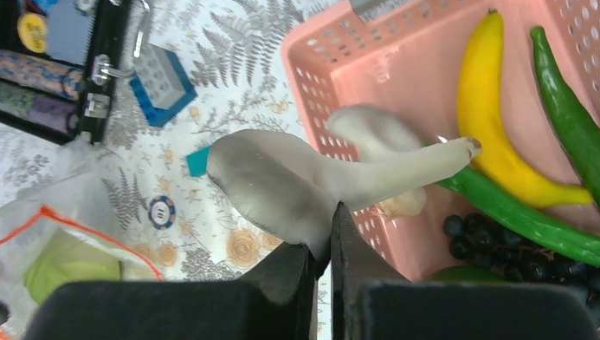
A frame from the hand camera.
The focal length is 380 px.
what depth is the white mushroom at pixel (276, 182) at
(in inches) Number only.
5
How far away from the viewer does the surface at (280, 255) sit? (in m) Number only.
0.09
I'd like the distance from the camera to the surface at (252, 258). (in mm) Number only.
404
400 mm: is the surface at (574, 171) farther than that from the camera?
No.
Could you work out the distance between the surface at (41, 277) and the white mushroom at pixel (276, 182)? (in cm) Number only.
42
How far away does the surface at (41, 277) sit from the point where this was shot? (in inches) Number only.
16
